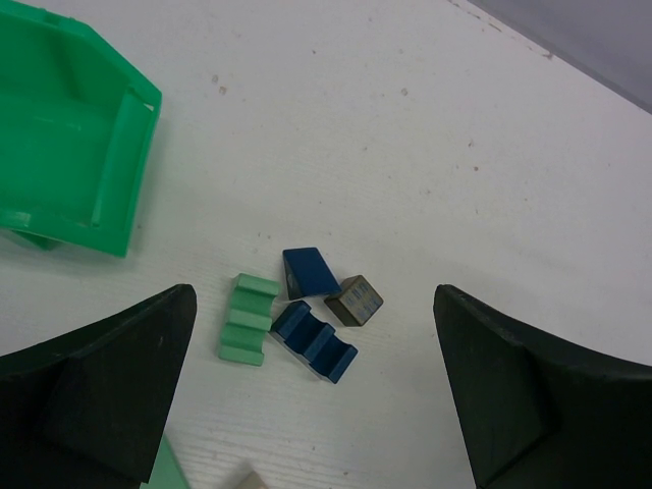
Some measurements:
Along the gripper's pointing axis, does a displacement of 9 cm leave the fingertips short of the plane level with the green stepped block near [247, 319]? Write 1 for yes and 0 for no.
0

To end up at the grey cube near [355, 300], should the green stepped block near [247, 319] be nudged left or right?
right

Quick check: if the gripper pushes 8 cm straight ahead, do the fingertips stop short of the blue stepped block near [314, 340]? Write 1 for yes and 0 for no.
0

Looking at this image, if the gripper moves 20 cm forward, will the fingertips stop short of the grey cube near [355, 300]? Write 1 for yes and 0 for no.
0

